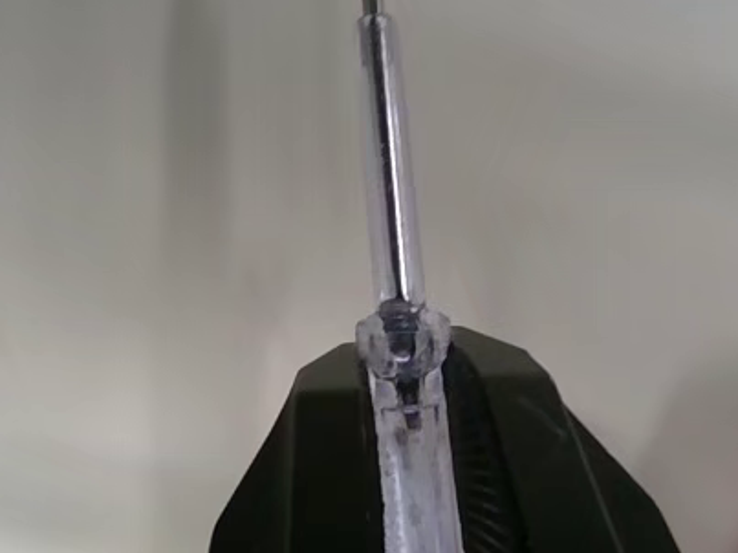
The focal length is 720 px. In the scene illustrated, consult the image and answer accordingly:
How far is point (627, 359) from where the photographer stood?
11.4 centimetres

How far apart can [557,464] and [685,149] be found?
0.058m

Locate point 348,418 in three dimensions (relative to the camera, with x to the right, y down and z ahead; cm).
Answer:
(-0.2, 1.5, 7.5)

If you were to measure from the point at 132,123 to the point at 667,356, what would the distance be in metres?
0.090

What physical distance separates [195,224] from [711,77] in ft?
0.257

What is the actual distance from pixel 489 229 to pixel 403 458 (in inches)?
1.53

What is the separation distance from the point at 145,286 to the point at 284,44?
0.044 m

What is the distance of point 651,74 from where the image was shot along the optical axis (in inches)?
4.01

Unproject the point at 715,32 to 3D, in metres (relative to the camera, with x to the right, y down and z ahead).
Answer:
(0.048, -0.034, 0.101)

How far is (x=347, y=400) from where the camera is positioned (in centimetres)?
7.8

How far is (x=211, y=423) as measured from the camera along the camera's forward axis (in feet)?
0.399

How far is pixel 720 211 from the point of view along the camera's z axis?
0.108 meters

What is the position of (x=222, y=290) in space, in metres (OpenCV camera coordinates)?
(-0.023, 0.002, 0.114)

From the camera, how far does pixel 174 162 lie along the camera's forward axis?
10.9 centimetres

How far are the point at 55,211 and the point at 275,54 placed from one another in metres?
0.043

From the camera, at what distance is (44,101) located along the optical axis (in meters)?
0.107

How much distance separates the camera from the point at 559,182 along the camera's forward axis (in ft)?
0.341

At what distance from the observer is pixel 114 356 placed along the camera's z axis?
119mm
